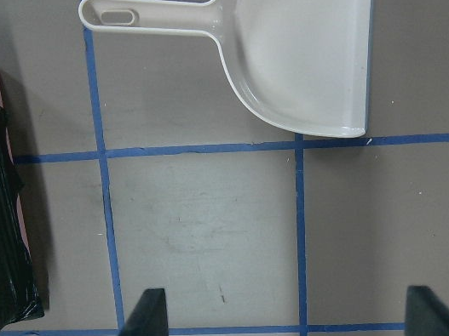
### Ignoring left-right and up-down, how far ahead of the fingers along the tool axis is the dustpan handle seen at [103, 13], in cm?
24.7cm

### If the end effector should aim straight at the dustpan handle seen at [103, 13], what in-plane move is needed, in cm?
16.1cm to the left, 16.1cm up

